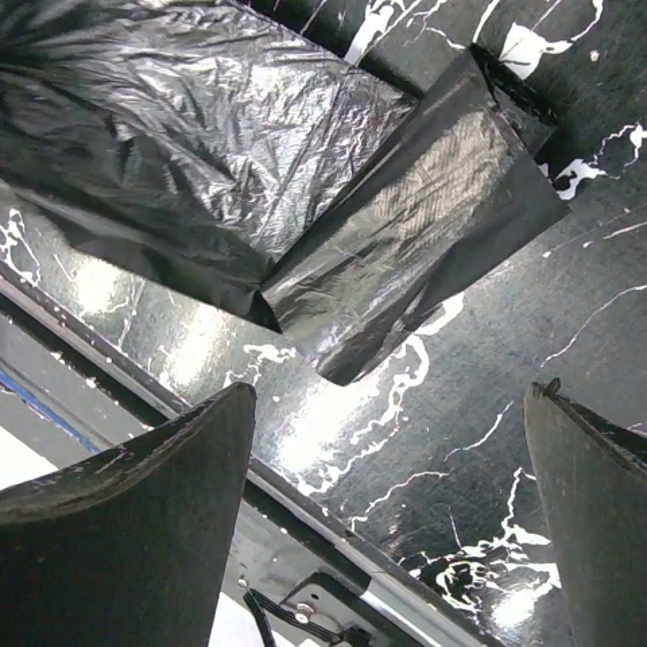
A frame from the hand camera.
Operator: What is the lateral distance, with direction, from the gripper tips to the trash bag at <201, 148> (m)? Digits only. Use signs: + is right.
Robot: -0.078
Operator: Along the approach axis only, how far from the fingertips to the trash bag at <201, 148> (m)? Digits only.
Robot: 0.113
